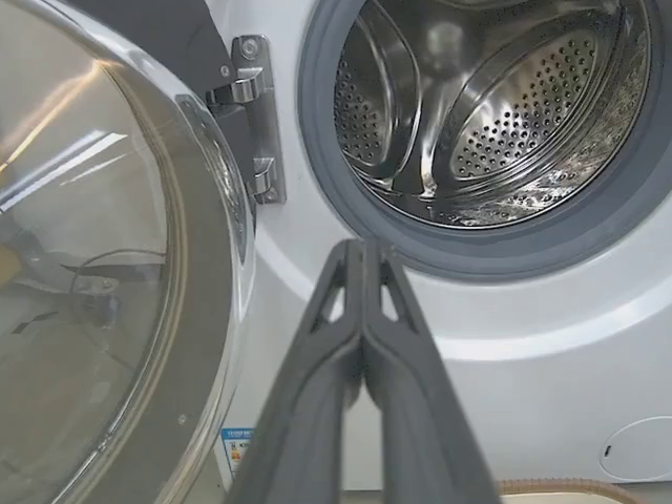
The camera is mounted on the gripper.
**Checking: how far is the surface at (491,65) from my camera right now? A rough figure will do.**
The surface at (491,65) sits about 0.73 metres away.

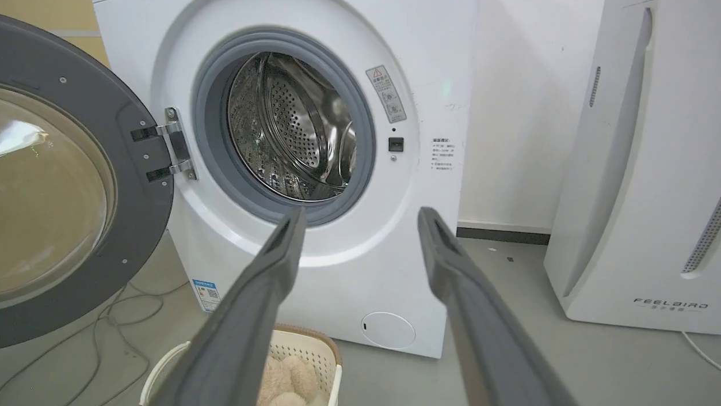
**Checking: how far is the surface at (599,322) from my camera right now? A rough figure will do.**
The surface at (599,322) sits about 0.65 metres away.

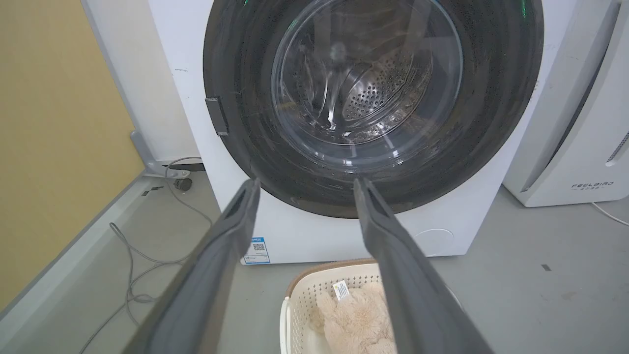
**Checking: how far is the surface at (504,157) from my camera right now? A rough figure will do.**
The surface at (504,157) sits about 0.45 metres away.

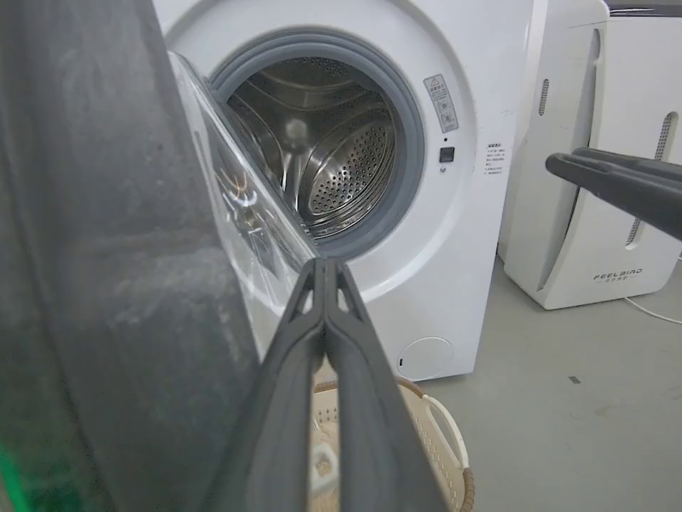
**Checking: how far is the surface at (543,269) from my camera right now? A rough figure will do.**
The surface at (543,269) sits about 0.90 metres away.

